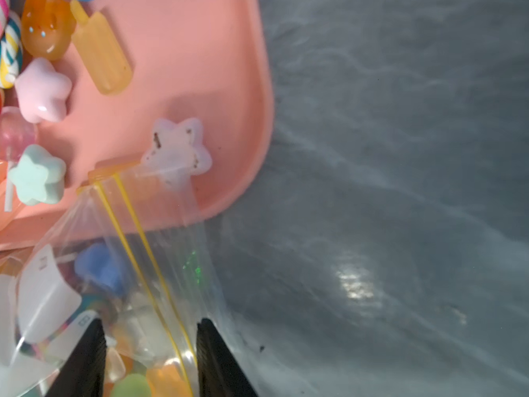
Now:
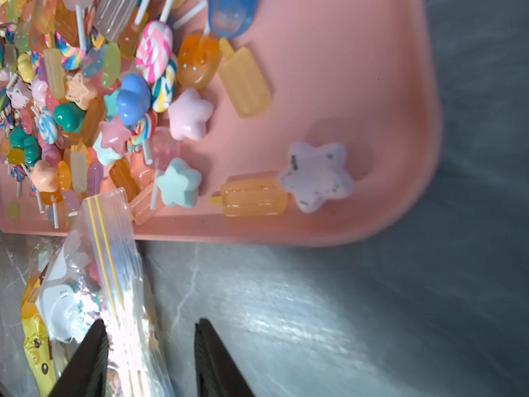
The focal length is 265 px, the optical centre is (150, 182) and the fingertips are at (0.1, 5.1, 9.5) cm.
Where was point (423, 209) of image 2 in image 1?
[263, 176]
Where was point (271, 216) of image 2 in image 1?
[141, 200]
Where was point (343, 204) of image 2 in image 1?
[204, 179]
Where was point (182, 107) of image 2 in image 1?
[32, 81]
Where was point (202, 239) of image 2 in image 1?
[71, 237]
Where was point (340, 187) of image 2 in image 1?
[200, 162]
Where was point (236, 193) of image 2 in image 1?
[104, 180]
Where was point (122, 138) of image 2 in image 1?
out of view
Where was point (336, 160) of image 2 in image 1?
[194, 135]
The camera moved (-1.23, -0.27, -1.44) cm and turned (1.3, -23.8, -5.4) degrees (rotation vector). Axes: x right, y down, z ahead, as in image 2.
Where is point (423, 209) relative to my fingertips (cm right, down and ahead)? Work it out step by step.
Same point in image 1: (263, 176)
Lens distortion: small, but non-square pixels can throw off triangulation
Depth by eye ≈ 8.5 cm
Right of the camera = (x - centre x) * depth / focal length = (423 - 150) * 8.5 / 265 = 8.8 cm
Down from the camera = (y - centre y) * depth / focal length = (209 - 182) * 8.5 / 265 = 0.9 cm
Offset = (right, down, depth) - fingertips = (8.8, 0.9, 8.5) - (0.1, 5.1, 9.5) = (8.7, -4.2, -1.0) cm
If I closed now, would that point be between the fingertips? no
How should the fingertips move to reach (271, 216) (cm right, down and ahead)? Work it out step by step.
Same point in image 1: (141, 200)
Lens distortion: small
With the camera's turn undone = (141, 200) rotated by (-1.3, 23.8, 5.4) degrees = (254, 212)
Disparity in x = 254 - 271 = -17 px
Pixels from centre = 254 - 150 = 104 px
Depth = (focal length * move right - pixels from centre * move ahead) / disparity = (265 * (-1.23) - 104 * (-1.44)) / (-17) = (-325.95 - (-149.76)) / (-17) = -176.19 / (-17) = 10.4 cm
Right of the camera = (x - centre x) * depth / focal length = (271 - 150) * 10.4 / 265 = 4.7 cm
Down from the camera = (y - centre y) * depth / focal length = (216 - 182) * 10.4 / 265 = 1.3 cm
Offset = (right, down, depth) - fingertips = (4.7, 1.3, 10.4) - (0.1, 5.1, 9.5) = (4.6, -3.8, 0.9) cm
If I closed now, would that point be between the fingertips? no
